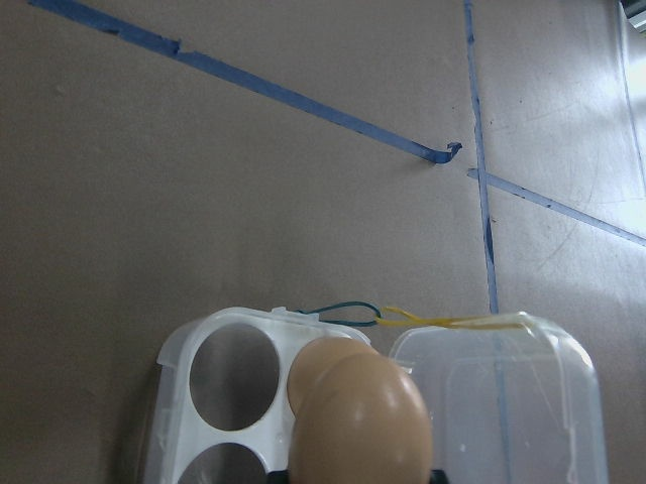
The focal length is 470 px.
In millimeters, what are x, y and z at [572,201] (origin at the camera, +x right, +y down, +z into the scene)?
(270, -47, 508)

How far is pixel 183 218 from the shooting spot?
22.7cm

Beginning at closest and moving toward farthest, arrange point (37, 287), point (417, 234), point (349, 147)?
1. point (37, 287)
2. point (349, 147)
3. point (417, 234)

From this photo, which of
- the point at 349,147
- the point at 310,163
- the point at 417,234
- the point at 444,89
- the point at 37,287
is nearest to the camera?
the point at 37,287

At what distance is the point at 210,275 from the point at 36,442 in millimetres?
96

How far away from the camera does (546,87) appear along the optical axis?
52.1 centimetres

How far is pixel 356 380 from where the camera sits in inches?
6.20

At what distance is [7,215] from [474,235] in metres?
0.314

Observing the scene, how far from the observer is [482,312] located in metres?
0.366

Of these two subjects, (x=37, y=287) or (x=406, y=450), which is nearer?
(x=406, y=450)

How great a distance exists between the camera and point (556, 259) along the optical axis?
459 mm

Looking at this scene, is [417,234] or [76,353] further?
[417,234]

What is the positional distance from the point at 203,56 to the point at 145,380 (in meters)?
0.168

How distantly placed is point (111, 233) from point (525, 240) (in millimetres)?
355

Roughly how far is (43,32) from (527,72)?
459 millimetres

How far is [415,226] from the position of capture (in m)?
0.335

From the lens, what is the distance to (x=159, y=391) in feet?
0.667

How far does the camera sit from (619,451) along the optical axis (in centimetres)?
46.7

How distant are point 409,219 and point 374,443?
21.0cm

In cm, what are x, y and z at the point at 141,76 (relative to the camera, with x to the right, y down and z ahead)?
(-8.8, -8.2, 22.8)

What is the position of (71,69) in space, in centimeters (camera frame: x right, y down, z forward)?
(-11.2, -7.8, 20.8)

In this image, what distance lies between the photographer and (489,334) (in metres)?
0.200

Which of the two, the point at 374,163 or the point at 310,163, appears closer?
the point at 310,163
